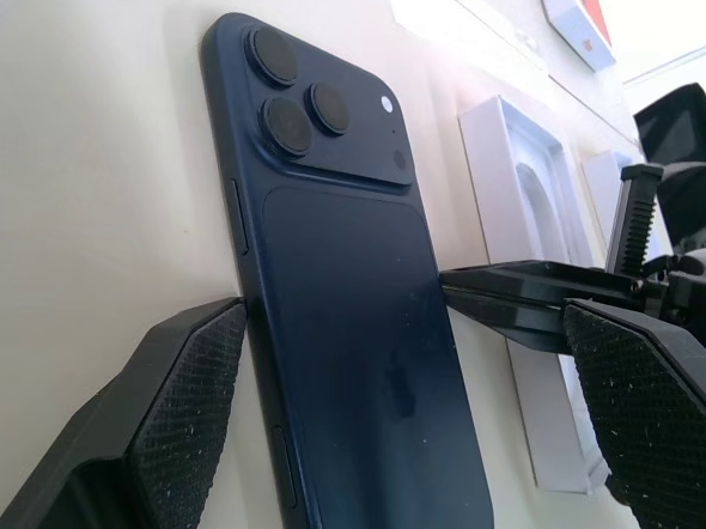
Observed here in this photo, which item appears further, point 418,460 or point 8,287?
point 418,460

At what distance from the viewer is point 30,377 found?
0.074 metres

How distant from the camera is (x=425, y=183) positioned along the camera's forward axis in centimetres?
18.7

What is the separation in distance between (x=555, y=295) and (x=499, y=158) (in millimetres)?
76

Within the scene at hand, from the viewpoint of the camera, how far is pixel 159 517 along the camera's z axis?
62mm

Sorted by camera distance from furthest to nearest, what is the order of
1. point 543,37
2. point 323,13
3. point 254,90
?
point 543,37
point 323,13
point 254,90

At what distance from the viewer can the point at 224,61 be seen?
0.112m

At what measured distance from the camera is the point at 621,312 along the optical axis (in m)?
0.084

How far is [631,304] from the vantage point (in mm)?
163

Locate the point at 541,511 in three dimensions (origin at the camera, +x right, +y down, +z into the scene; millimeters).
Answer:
(78, 102, 190)

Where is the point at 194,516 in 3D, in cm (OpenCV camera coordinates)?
(-2.5, 3.9, 7.3)

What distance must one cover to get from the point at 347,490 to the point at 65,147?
3.55 inches

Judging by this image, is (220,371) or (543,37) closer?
(220,371)

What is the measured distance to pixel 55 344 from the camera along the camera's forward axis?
78mm

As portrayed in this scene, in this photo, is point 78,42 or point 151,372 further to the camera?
point 78,42

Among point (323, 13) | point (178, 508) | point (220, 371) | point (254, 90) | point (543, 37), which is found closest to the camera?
point (178, 508)

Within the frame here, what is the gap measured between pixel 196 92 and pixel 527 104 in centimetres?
26.2

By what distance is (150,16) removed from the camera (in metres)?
0.110

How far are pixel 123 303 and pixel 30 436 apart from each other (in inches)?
1.01

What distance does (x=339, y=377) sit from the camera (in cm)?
11.2

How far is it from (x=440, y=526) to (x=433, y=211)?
4.34 inches

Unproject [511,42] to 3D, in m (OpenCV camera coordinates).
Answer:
(0.110, -0.154, 0.325)

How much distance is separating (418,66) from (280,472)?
17.6 centimetres
